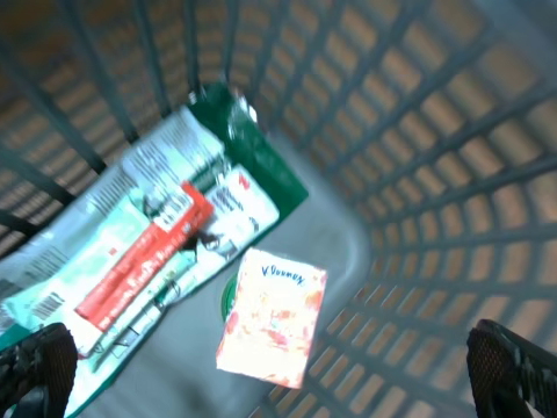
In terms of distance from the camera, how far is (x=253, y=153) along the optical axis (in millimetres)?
341

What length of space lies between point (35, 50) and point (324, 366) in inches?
10.48

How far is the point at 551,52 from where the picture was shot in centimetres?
15.3

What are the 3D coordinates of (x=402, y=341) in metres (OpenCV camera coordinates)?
(0.078, 0.084, 0.239)

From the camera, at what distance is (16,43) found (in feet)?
0.544

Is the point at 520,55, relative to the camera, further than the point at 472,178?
No

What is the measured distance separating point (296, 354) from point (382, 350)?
0.061 meters

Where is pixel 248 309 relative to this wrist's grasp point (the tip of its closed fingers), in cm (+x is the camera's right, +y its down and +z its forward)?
(-1.5, 2.6, 13.1)

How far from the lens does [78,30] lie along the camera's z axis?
0.608 ft

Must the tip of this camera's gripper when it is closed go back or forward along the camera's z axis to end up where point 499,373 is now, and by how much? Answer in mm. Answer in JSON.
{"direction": "back", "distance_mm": 21}

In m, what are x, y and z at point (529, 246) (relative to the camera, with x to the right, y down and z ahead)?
(0.136, 0.020, 0.205)

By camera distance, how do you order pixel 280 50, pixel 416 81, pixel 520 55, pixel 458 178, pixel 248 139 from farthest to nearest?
pixel 248 139 > pixel 280 50 > pixel 458 178 > pixel 416 81 > pixel 520 55

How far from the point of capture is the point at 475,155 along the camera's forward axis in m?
0.217

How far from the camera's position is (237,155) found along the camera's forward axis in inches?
13.18

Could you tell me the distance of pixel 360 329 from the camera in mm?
286

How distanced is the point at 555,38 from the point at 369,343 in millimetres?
202

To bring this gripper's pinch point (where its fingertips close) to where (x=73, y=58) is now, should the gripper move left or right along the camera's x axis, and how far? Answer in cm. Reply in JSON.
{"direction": "left", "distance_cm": 10.7}

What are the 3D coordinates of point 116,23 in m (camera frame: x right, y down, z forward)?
(-0.087, -0.100, 0.201)

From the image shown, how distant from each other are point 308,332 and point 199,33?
0.214 metres

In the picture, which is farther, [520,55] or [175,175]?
[175,175]

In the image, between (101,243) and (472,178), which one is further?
(101,243)

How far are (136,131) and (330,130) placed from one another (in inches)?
6.11

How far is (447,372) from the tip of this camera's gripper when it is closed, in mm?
143

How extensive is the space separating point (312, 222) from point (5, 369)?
0.297 metres

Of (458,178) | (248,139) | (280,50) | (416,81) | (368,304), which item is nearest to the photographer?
(416,81)

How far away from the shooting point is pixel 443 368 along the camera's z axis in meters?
0.198

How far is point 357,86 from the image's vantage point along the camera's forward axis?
9.54 inches
